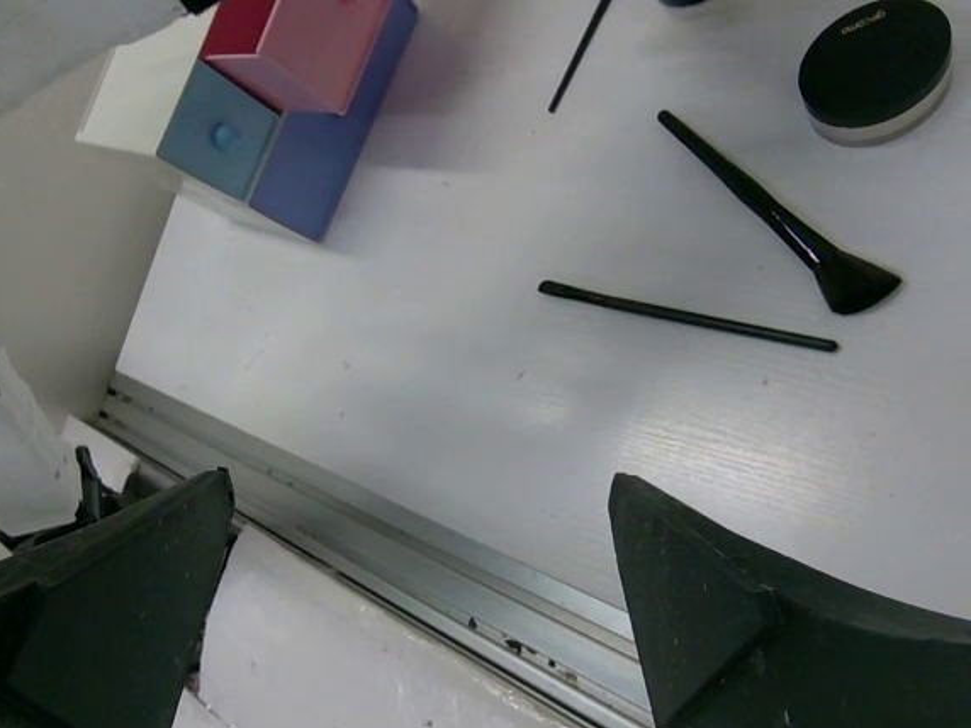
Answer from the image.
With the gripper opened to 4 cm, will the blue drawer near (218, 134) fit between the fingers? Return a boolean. False
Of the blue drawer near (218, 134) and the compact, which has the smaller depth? The compact
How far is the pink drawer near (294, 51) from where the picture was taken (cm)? About 43.5 cm
